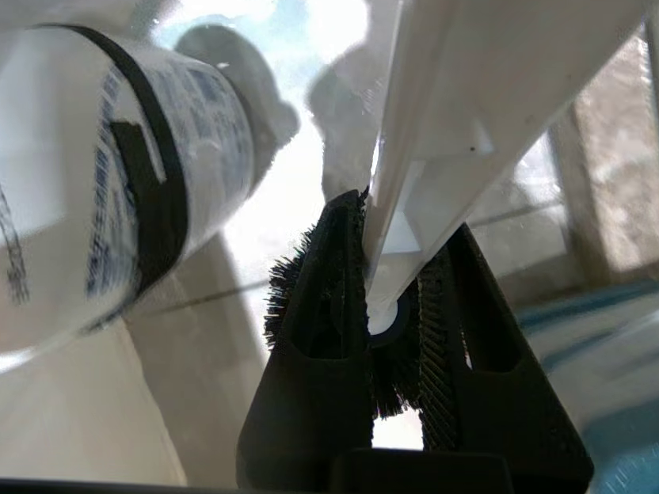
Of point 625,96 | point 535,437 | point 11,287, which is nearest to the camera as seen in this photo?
point 535,437

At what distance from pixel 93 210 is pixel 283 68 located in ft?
0.672

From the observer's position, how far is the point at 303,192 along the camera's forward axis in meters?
0.326

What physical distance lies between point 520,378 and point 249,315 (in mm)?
282

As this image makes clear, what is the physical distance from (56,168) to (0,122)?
0.047ft

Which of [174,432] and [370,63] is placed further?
[174,432]

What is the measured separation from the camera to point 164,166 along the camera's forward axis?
0.557 feet

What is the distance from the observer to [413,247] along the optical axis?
10.0 cm

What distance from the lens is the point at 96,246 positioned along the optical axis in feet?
0.421

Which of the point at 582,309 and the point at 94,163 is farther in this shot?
the point at 582,309

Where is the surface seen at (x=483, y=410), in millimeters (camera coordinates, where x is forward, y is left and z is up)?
(79, -24, -25)

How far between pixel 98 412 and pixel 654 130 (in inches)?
13.90

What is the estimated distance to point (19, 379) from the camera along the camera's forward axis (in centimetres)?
25.9

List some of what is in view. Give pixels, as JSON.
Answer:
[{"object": "toilet brush", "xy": [463, 109]}]

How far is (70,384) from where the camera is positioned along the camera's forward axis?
29.4cm

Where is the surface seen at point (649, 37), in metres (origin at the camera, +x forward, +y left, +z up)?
(0.255, -0.165, 0.108)

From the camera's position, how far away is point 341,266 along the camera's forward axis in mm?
107

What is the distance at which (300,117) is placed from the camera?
0.312 meters
